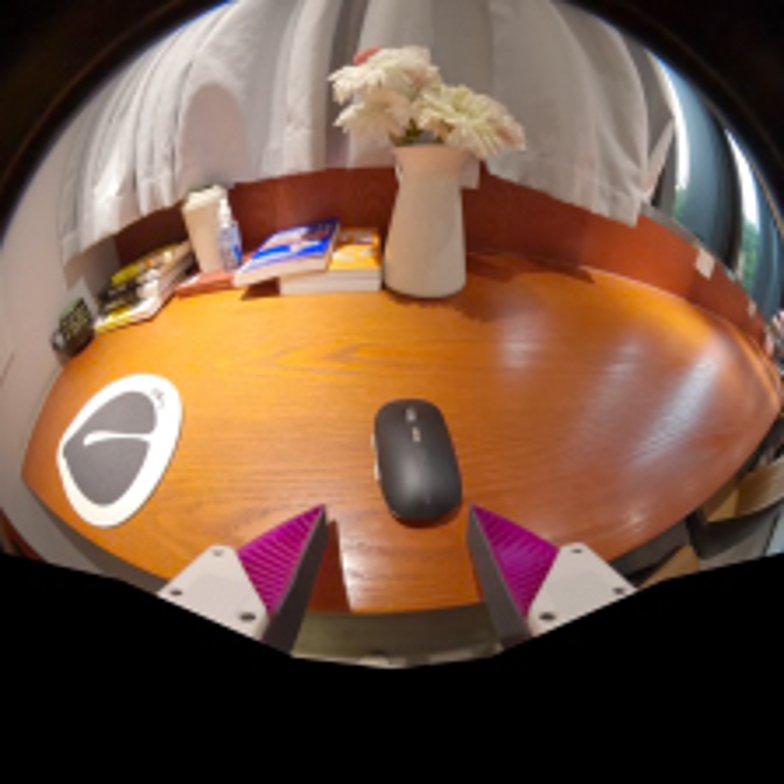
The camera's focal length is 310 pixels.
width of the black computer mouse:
5 cm
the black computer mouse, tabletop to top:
3 cm
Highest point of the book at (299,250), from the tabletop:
6 cm
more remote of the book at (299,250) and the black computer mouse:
the book
